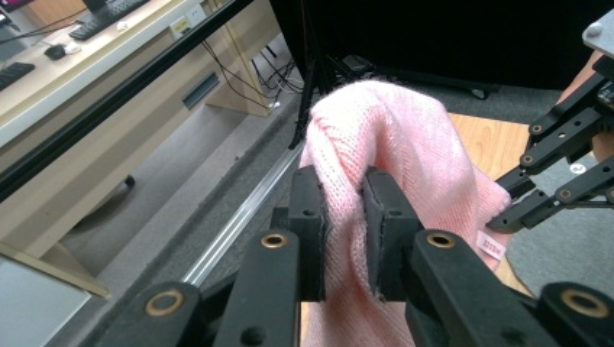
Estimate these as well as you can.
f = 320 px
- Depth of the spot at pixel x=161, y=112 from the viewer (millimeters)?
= 1301
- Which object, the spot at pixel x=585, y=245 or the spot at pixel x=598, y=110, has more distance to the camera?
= spot at pixel x=585, y=245
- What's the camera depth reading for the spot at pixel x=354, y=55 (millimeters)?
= 1743
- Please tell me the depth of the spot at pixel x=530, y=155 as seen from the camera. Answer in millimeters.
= 207
